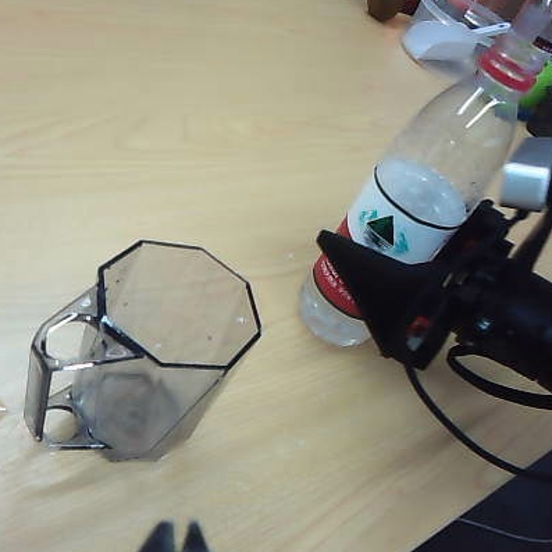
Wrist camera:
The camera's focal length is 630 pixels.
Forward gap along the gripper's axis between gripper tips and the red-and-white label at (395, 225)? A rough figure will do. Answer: Approximately 29 cm.
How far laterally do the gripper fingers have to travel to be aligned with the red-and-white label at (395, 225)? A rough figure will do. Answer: Right by 10 cm.
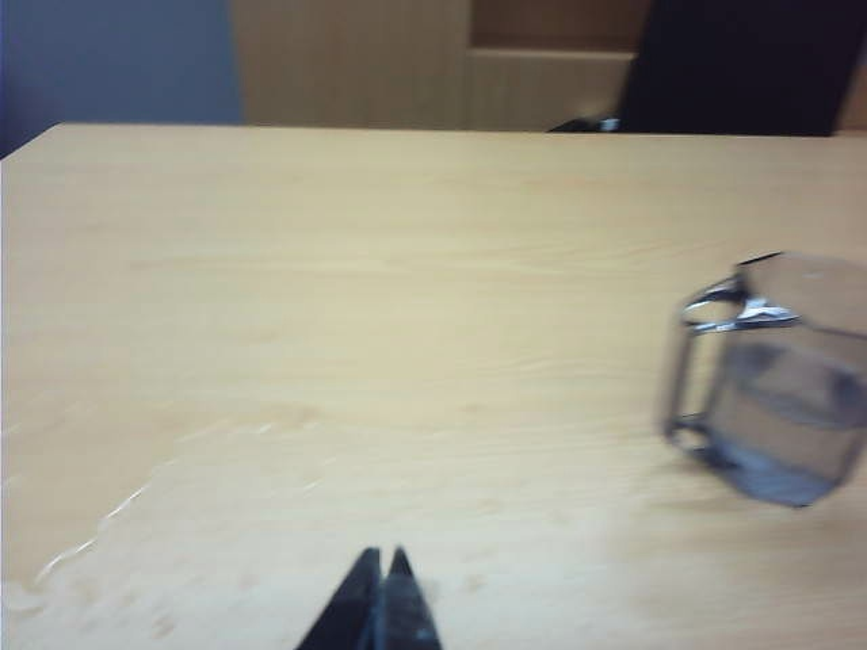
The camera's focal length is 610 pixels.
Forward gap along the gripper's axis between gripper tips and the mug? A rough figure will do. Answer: Approximately 15 cm.
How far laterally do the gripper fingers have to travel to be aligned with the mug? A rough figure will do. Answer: Right by 15 cm.
